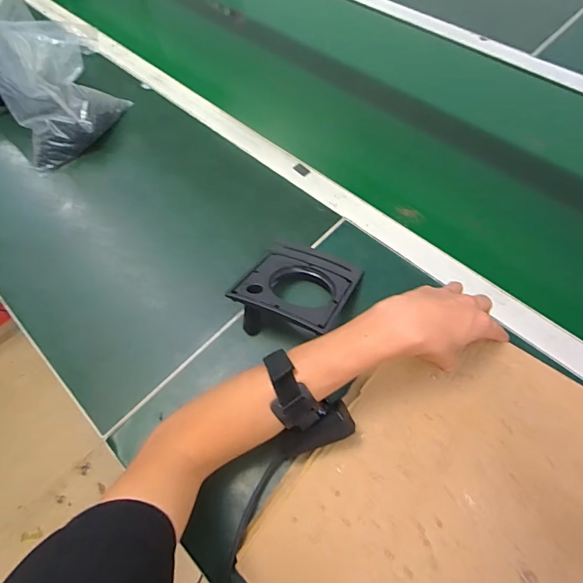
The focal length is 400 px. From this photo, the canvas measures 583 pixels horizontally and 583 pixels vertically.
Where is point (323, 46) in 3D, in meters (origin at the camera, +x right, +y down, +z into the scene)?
(0.093, -0.719, 1.181)

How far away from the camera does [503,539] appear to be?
357mm

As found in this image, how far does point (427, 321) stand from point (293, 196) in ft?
1.02

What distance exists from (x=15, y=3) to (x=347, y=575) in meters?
0.94

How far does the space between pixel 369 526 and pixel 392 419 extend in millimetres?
100

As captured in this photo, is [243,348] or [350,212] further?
[350,212]

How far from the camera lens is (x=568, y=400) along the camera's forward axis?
0.40 m

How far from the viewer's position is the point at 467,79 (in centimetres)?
97.8

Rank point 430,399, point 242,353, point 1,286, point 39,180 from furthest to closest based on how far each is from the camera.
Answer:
point 39,180 > point 1,286 > point 242,353 > point 430,399

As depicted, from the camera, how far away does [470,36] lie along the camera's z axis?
736 mm

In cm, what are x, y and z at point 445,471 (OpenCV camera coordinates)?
(14.9, 17.3, 38.8)

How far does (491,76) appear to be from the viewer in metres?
0.94

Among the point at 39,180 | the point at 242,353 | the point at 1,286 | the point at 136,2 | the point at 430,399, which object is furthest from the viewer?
the point at 136,2

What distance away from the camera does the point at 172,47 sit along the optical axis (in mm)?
1283

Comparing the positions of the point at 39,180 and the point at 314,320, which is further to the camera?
the point at 39,180

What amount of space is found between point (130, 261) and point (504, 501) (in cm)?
52.4

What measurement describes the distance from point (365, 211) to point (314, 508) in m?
0.37

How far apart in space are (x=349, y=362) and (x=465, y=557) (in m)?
0.20

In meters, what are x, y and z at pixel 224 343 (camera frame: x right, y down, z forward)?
(-0.079, 0.062, 0.477)

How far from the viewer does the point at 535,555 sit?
35.0 centimetres

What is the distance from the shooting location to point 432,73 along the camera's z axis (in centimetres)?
104.4

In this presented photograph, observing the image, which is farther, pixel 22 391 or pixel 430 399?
pixel 22 391

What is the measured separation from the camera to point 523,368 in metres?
0.42
